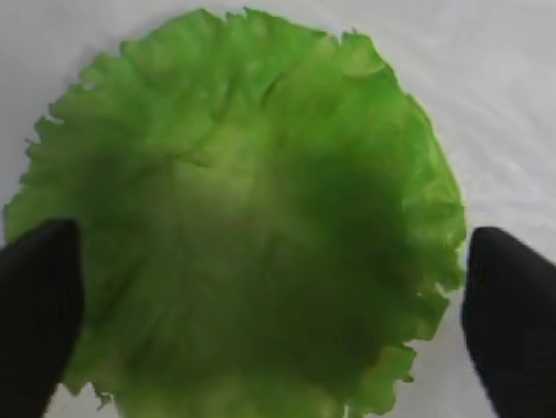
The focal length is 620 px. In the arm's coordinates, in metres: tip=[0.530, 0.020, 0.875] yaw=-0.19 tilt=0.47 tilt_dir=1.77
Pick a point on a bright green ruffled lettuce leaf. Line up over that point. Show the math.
Bright green ruffled lettuce leaf: at (240, 236)
Where the gripper would land: (308, 232)
Gap right in the picture ≈ -0.018 m
Gap up in the picture ≈ -0.001 m
Picture right, in the arm's axes = (cos(yaw), sin(yaw)) = (cos(-0.19), sin(-0.19)) = (0.982, -0.189)
Picture up, in the arm's axes = (-sin(yaw), cos(yaw)) = (0.189, 0.982)
Move = gap right × picture right + gap up × picture up = -0.018 × (0.982, -0.189) + (-0.001) × (0.189, 0.982) = (-0.018, 0.002) m
Goal = tip + move = (0.530, 0.020) + (-0.018, 0.002) = (0.512, 0.022) m
Length of the move = √((-0.018)² + 0.002²) = 0.018 m
Lined up already (within 0.02 m)? 0.018 < 0.02, so yes
